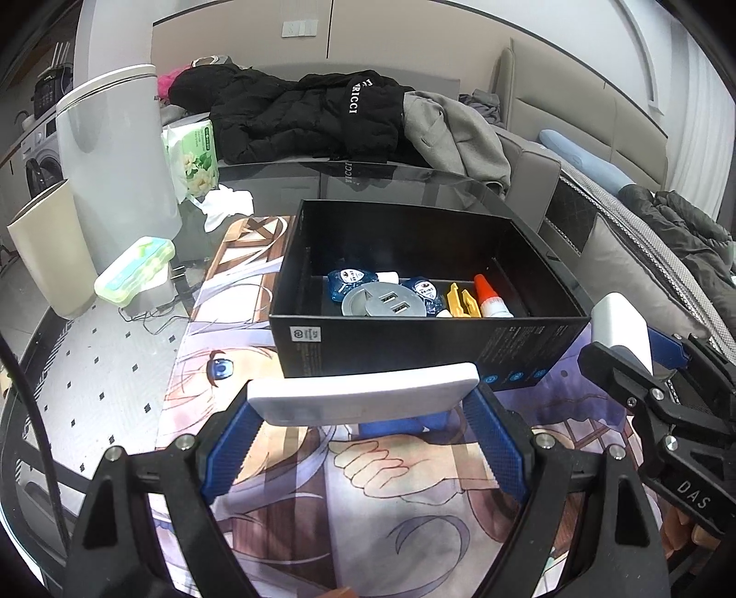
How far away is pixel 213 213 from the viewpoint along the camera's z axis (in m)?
0.30

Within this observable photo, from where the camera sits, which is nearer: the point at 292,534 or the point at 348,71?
the point at 292,534

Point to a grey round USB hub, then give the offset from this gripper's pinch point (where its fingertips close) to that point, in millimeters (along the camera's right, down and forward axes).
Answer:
(384,302), offset (13, -37, 68)

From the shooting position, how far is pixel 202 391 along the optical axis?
154mm

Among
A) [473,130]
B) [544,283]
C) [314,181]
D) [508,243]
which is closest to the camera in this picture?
[544,283]

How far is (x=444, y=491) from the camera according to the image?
12.7 cm

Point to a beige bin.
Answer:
(46, 257)

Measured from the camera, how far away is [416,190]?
43.2cm

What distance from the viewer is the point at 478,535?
0.11 metres

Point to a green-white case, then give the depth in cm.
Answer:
[135,268], 17.8 cm

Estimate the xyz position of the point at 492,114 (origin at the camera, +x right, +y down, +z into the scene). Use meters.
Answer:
(0.586, -0.886, 0.993)

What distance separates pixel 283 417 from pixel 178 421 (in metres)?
0.10

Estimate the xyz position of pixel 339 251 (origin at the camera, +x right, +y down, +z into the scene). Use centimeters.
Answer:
(-2.1, -4.2, 21.2)

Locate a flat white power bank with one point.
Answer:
(363, 393)

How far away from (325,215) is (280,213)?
6.76 inches

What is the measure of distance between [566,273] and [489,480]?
303 millimetres

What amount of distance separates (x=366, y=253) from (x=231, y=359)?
0.13 m

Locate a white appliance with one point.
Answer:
(114, 166)

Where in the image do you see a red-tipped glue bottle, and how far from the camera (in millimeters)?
(490,299), 215 millimeters

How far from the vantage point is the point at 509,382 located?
0.554 ft

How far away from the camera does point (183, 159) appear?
0.30 meters

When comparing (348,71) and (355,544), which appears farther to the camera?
(348,71)

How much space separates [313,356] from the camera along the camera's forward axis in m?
0.13
